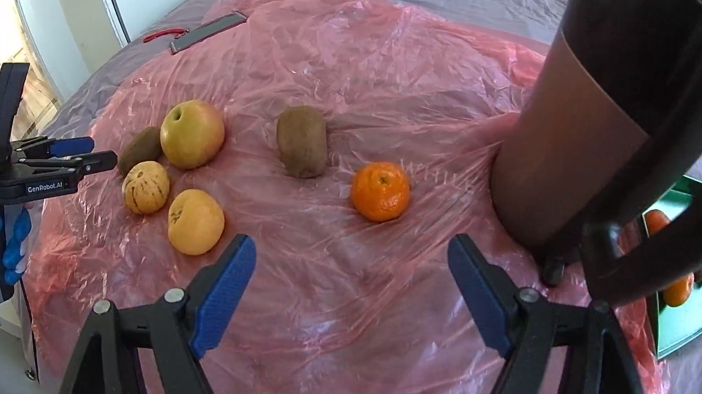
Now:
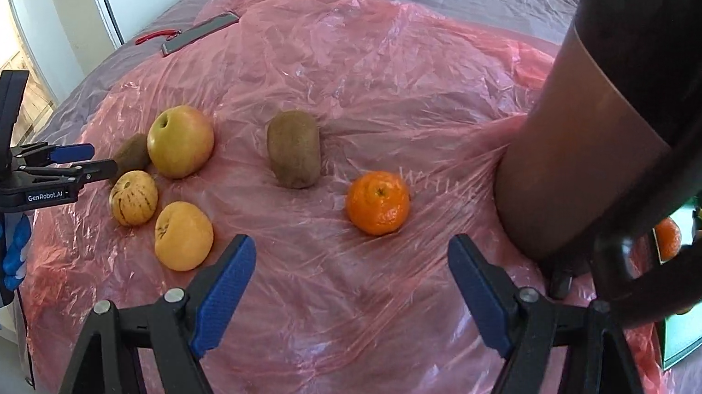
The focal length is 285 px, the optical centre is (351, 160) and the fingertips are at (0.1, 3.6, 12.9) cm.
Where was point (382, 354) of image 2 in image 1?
[383, 332]
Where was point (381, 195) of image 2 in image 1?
[383, 183]
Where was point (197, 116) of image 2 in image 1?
[209, 110]
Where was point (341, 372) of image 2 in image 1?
[344, 349]
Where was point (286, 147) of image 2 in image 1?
[295, 140]
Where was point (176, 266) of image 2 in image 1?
[188, 251]
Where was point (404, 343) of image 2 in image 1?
[405, 321]
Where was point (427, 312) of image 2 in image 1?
[426, 292]
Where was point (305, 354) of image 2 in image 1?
[311, 331]
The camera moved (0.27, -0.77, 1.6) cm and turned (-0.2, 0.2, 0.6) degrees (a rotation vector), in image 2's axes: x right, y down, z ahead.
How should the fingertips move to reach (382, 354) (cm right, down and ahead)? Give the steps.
Same point in image 1: (383, 332)
Lens distortion: too large to triangulate
Depth by eye ≈ 13.7 cm
Right of the camera ≈ 1.8 cm
Down from the camera ≈ 11.4 cm
From the fingertips = (right, down, depth) - fingertips = (1.8, 11.4, 13.7) - (0.1, 3.6, 12.9) = (1.7, 7.8, 0.8) cm
Would the fingertips close on that exact spot? no
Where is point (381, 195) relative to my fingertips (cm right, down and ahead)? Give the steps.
Same point in image 1: (383, 183)
Lens distortion: small
Without the rotation = (383, 183) rotated by (0.2, -0.2, -0.6) degrees = (382, 182)
Parallax in y = 182 - 195 = -13 px
Pixels from centre = 182 - 160 = 22 px
Depth = (focal length · move down - pixels from centre · move ahead) / parallax = (285 · (-0.77) - 22 · 1.6) / (-13) = (-219.45 - 35.2) / (-13) = -254.65 / (-13) = 19.6 cm
Right of the camera = (x - centre x) · depth / focal length = (381 - 351) · 19.6 / 285 = 2.1 cm
Down from the camera = (y - centre y) · depth / focal length = (195 - 160) · 19.6 / 285 = 2.4 cm
From the fingertips = (right, down, depth) - fingertips = (2.1, 2.4, 19.6) - (0.1, 3.6, 12.9) = (2.0, -1.2, 6.7) cm
Would the fingertips close on that exact spot? no
